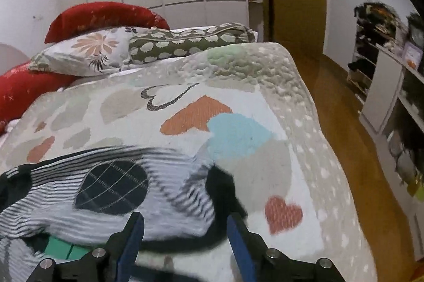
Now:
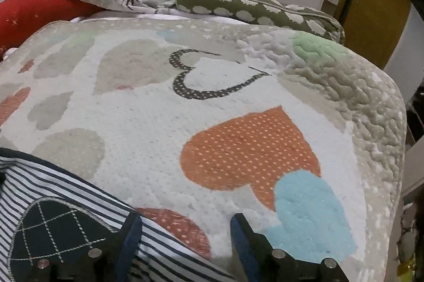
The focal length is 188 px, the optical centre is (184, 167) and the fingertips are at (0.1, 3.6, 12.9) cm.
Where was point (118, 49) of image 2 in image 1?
[109, 99]
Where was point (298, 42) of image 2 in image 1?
[210, 56]
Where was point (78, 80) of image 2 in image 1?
[90, 121]
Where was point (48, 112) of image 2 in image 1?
[78, 141]
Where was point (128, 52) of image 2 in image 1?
[116, 99]
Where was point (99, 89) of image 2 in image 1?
[107, 121]
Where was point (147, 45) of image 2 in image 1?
[126, 92]
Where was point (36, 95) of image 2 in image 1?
[62, 137]
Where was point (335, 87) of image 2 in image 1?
[240, 70]
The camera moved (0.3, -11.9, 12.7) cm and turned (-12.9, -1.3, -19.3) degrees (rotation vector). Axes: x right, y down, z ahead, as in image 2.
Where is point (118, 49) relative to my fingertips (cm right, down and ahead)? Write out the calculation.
Same point in image 1: (109, 99)
Lens distortion: too large to triangulate
Estimated depth: about 22.4 cm
Right of the camera: about -9.7 cm
Down from the camera: about -17.2 cm
Offset = (right, down, depth) - fingertips = (-9.7, -17.2, 22.4) - (0.1, 3.6, 12.9) = (-9.8, -20.8, 9.5) cm
Between the fingers? no
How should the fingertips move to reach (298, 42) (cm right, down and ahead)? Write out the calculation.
Same point in image 1: (210, 56)
Lens distortion: too large to triangulate
Estimated depth: about 18.1 cm
Right of the camera: about 15.9 cm
Down from the camera: about -17.3 cm
Offset = (right, down, depth) - fingertips = (15.9, -17.3, 18.1) - (0.1, 3.6, 12.9) = (15.8, -20.9, 5.2) cm
Between the fingers? no
